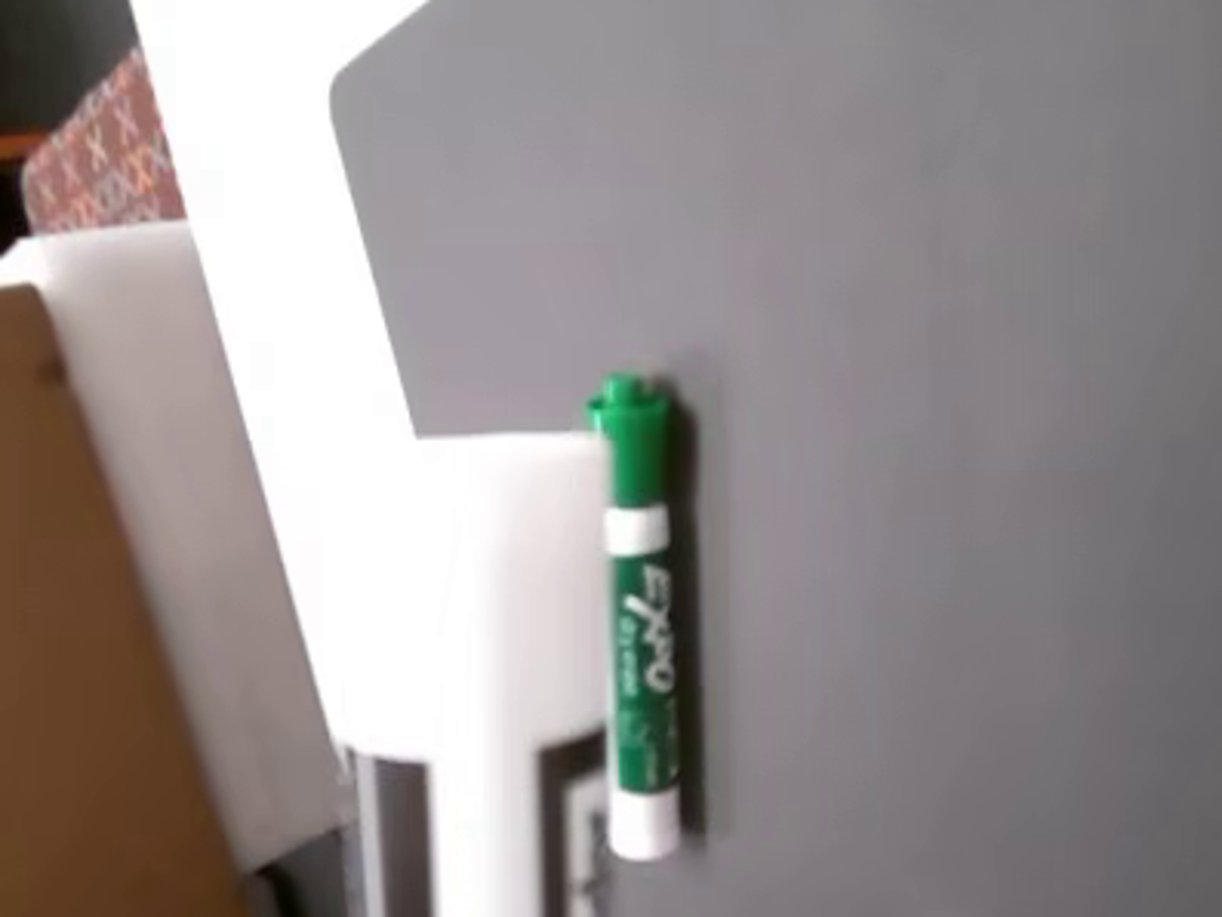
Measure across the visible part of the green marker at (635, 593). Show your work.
Physical size ≈ 12.0 cm
Edges: (628, 376), (645, 859)
Apparent size = √((645 - 628)² + (859 - 376)²) = 483 px
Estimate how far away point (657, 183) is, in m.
0.22
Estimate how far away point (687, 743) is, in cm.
27.0
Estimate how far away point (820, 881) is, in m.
0.25
